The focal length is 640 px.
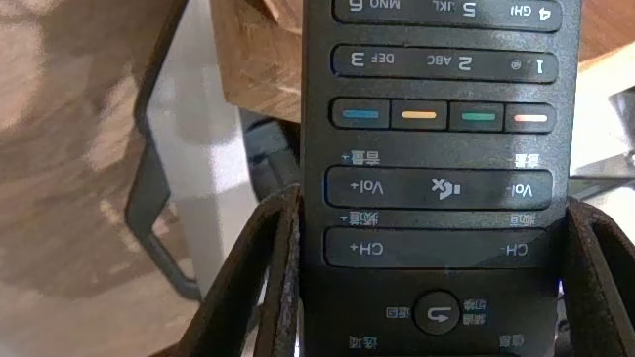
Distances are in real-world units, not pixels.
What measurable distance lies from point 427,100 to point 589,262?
0.119ft

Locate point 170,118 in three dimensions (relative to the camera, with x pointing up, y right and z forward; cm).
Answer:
(5.3, -13.1, 60.4)

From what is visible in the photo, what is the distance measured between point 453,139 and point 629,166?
1.150ft

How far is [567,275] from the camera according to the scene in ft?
0.338

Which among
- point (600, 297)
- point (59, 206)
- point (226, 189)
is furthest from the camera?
point (59, 206)

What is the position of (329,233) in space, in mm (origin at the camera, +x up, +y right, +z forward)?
(-9, 2, 104)

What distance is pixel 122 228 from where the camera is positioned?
0.965 metres

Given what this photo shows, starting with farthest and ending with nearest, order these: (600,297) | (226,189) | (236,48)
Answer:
(226,189)
(236,48)
(600,297)

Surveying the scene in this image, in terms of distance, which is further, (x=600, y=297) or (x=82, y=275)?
(x=82, y=275)

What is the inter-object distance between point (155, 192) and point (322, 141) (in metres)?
0.581

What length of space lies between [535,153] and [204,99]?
511mm

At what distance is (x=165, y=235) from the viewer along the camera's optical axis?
0.707m

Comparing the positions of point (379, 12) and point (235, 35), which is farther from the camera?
point (235, 35)

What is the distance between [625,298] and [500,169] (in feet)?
0.093

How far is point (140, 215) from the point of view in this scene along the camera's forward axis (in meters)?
0.677

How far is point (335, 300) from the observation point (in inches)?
4.12

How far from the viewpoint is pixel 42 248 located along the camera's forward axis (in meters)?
0.964

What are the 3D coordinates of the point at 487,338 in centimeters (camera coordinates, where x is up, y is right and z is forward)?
(-2.7, 2.9, 10.4)

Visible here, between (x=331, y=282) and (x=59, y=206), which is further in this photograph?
(x=59, y=206)

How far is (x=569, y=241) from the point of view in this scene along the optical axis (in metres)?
0.103

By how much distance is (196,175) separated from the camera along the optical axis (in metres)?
0.638

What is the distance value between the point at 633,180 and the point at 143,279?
2.652 ft

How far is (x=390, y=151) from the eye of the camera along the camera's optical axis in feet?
0.342
